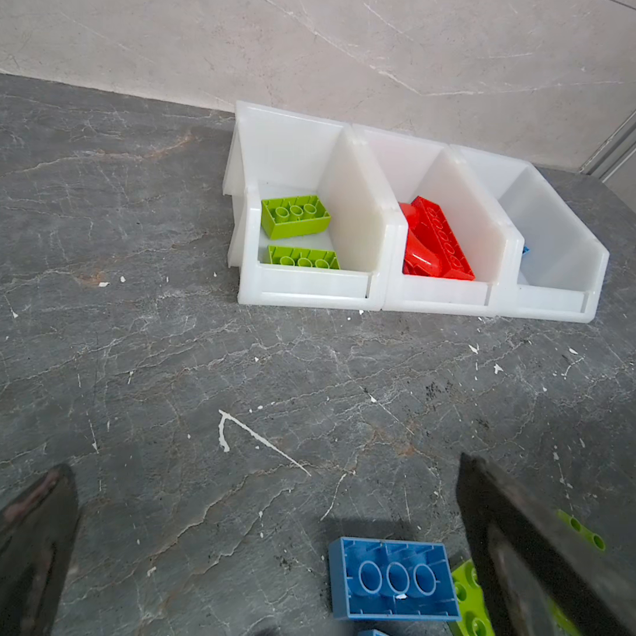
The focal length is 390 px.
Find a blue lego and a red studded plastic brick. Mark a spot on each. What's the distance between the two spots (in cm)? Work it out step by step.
Blue lego: pixel (392, 581), depth ~ 21.4 cm
Red studded plastic brick: pixel (435, 255), depth ~ 35.9 cm
Offset in the image plane ~ 19.1 cm
Depth offset = 35.9 - 21.4 = 14.5 cm
Straight-line distance = sqrt(offset in the image plane**2 + depth offset**2) = sqrt(19.1**2 + 14.5**2) = 24.0 cm
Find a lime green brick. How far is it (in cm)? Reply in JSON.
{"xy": [295, 217], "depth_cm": 36.8}
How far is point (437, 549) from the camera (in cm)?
22.2
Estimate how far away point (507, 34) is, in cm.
54.6
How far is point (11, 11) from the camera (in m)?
0.416
